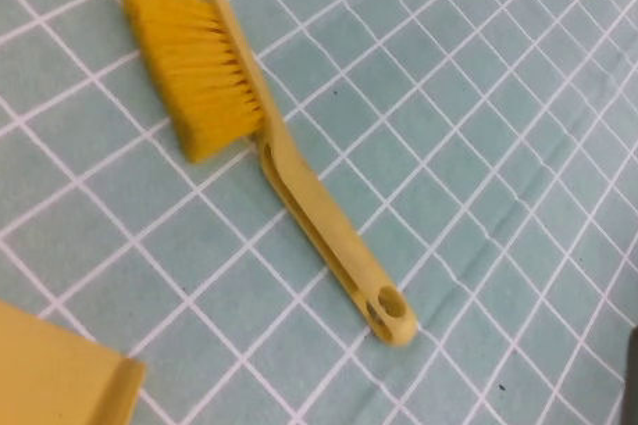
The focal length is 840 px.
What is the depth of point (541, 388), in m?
0.515
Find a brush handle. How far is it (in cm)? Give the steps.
Pixel: (391, 317)
Opposite edges: (263, 133), (407, 342)
Size in the image = √((407 − 263)² + (342 − 133)²) = 254 px
True size ≈ 14.0 cm
Distance = focal length × true size / size in the image = 840 × 14.0 / 254 = 46.3 cm
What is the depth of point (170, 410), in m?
0.384
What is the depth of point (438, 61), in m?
0.597
